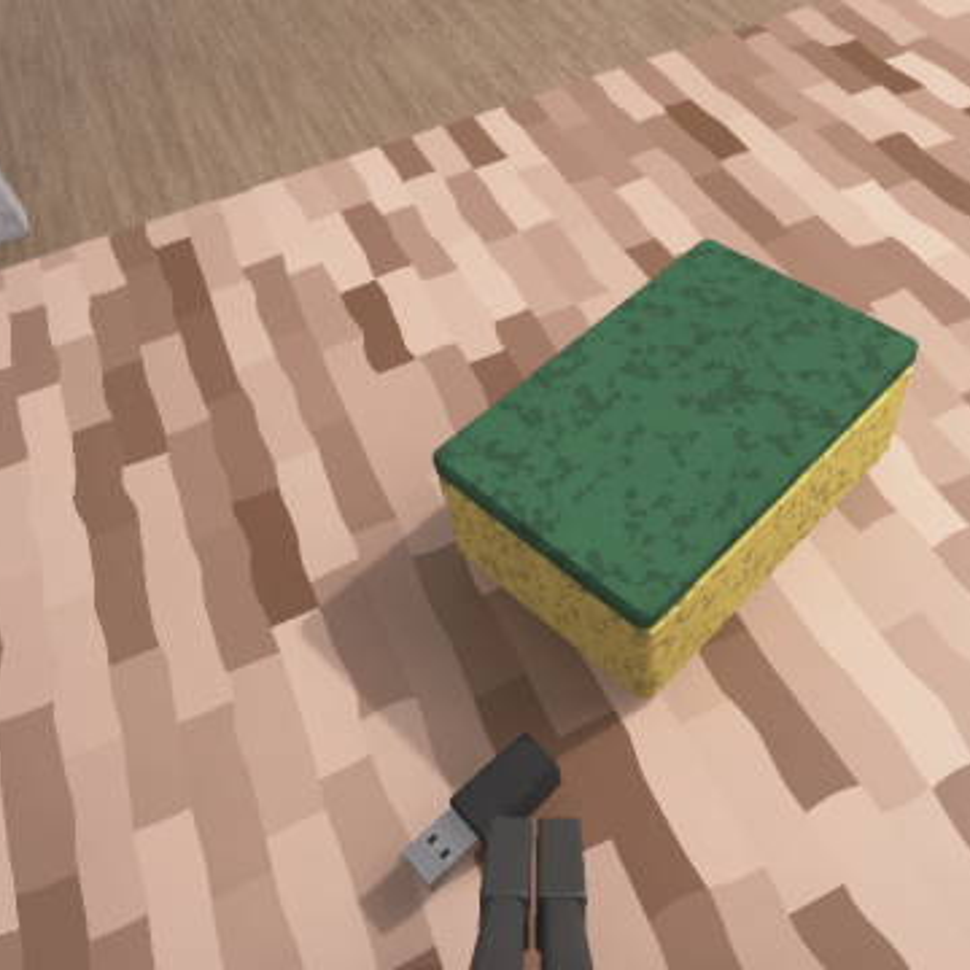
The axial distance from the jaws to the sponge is 0.043 m.
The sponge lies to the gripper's right.
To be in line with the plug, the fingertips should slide 0.008 m left.
